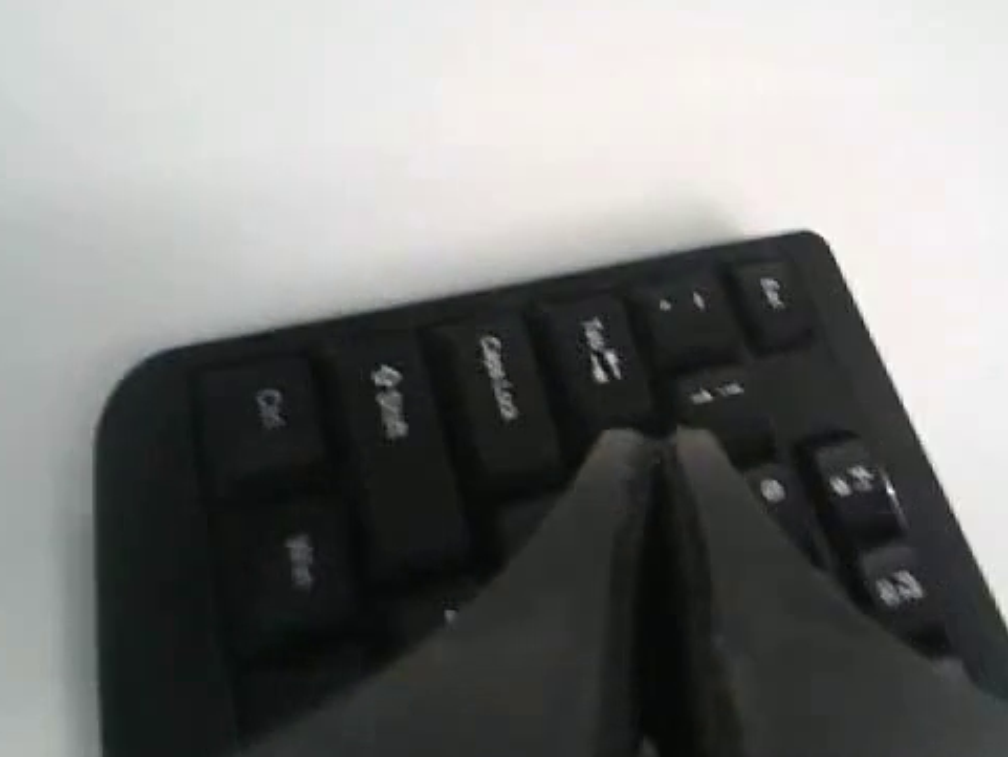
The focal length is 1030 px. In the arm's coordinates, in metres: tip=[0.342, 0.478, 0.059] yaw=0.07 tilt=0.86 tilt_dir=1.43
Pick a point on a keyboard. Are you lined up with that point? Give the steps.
Keyboard: at (311, 489)
Going straight down, the gripper lands at: (548, 640)
Error right in the image: about -0.042 m
Error up in the image: about 0.019 m
Image right, in the arm's axes = (cos(yaw), sin(yaw)) = (cos(0.07), sin(0.07)) = (0.998, 0.070)
Image up, in the arm's axes = (-sin(yaw), cos(yaw)) = (-0.070, 0.998)
Move = error right * image right + error up * image up = -0.042 * (0.998, 0.070) + 0.019 * (-0.070, 0.998) = (-0.043, 0.016) m
Goal = tip + move = (0.342, 0.478) + (-0.043, 0.016) = (0.299, 0.494) m
Distance to move = sqrt((-0.043)^2 + 0.016^2) = 0.046 m
Lined up (within 0.02 m)? 0.046 >= 0.02, so no
